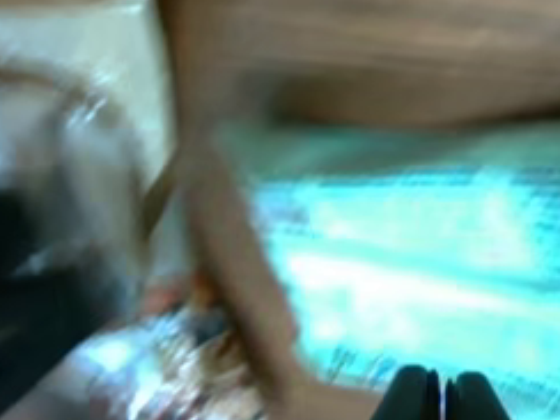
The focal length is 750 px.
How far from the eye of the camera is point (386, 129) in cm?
17.8

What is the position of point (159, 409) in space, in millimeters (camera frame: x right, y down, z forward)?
(-40, 70, 290)

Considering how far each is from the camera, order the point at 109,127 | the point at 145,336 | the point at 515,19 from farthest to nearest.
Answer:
the point at 145,336 > the point at 109,127 > the point at 515,19

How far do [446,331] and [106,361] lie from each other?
0.462 ft

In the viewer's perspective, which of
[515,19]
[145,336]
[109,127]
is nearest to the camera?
[515,19]

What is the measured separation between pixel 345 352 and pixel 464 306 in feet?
0.172

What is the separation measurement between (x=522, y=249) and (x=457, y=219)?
0.015m

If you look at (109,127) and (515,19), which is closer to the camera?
(515,19)

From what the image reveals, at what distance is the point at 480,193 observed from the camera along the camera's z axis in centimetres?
13.9

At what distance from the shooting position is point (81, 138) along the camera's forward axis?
0.229 metres

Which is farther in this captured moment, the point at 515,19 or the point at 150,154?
the point at 150,154

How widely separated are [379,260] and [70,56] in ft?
0.318

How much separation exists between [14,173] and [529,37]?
0.488ft

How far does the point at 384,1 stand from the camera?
6.21 inches

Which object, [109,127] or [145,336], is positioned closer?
[109,127]

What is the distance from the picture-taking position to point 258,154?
0.197 meters

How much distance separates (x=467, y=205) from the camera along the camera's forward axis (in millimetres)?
143

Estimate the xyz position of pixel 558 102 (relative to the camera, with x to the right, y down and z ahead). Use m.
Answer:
(0.056, -0.022, 0.143)

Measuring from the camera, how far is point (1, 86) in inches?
8.31

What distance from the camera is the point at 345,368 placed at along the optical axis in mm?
209

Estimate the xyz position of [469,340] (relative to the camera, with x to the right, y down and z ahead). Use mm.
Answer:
(42, 29, 164)

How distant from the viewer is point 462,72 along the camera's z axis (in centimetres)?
15.4

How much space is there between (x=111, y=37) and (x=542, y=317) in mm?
125
